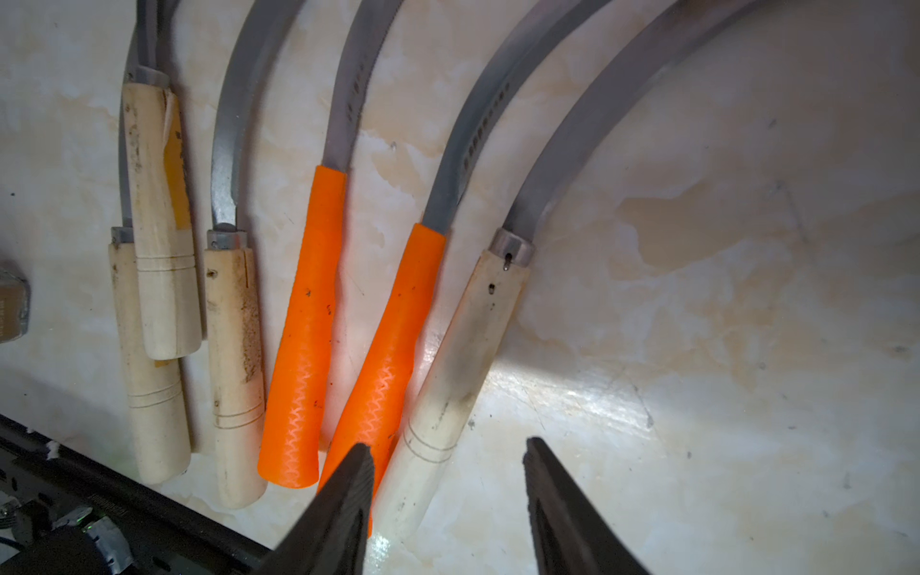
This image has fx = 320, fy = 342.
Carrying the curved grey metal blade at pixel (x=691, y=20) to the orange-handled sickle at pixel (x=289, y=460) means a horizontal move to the left in the frame.
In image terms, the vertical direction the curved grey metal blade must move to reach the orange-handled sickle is down.
